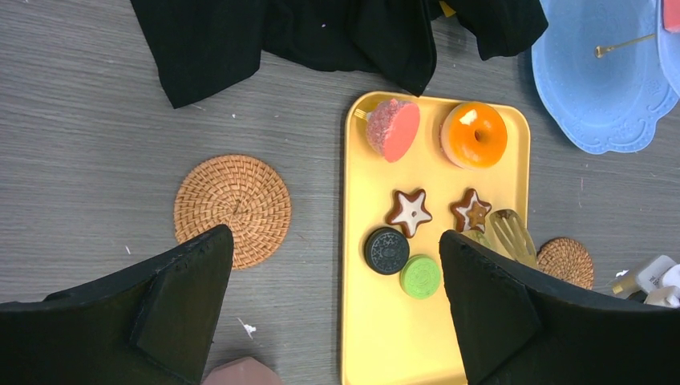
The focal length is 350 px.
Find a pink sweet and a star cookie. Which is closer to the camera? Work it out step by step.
Pink sweet: at (395, 115), depth ≈ 28.7 cm
Star cookie: at (409, 214), depth ≈ 34.1 cm
Depths: 28.7 < 34.1
Closer to the camera: pink sweet
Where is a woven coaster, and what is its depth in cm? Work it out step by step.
Position in the image: (232, 192)
Opposite edges: (182, 184), (285, 232)
Apparent size = √((285 − 182)² + (232 − 184)²) = 114 px
Physical size ≈ 9.5 cm
Distance = focal length × physical size / apparent size = 350 × 9.5 / 114 = 29.2 cm
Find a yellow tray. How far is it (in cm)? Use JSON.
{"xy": [400, 344], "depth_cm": 35.8}
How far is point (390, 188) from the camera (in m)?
0.344
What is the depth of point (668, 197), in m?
0.494
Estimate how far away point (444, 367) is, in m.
0.378
